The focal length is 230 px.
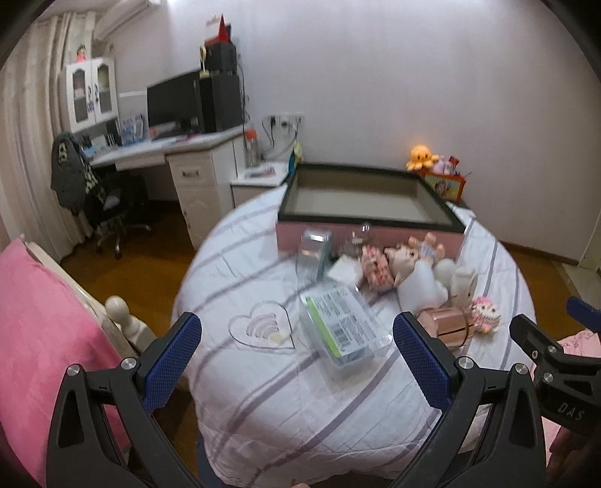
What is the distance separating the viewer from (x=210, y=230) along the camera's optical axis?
1.360 metres

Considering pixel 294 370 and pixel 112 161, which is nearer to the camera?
pixel 294 370

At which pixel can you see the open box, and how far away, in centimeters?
[372,219], 28.9 centimeters

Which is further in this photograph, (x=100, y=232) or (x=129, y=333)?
(x=100, y=232)

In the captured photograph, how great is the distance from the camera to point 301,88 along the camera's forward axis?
1208 mm

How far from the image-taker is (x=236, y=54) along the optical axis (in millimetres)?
1044

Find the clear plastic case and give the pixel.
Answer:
(340, 325)

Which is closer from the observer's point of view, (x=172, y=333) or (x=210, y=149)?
(x=172, y=333)

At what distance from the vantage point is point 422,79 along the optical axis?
3.196ft

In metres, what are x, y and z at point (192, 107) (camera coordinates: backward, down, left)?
(-1.245, -0.942, 0.688)

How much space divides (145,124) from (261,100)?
3.745 feet

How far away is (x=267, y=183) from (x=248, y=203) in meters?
0.845

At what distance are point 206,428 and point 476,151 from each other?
185.1cm

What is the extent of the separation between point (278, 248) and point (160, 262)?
1.379 m

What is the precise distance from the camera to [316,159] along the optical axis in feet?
4.843

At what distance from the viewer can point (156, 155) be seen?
109.0 cm

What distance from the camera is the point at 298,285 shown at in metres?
0.275

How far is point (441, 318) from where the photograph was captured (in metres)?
0.178

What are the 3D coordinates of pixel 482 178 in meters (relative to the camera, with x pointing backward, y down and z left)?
(-1.206, -0.495, -1.353)
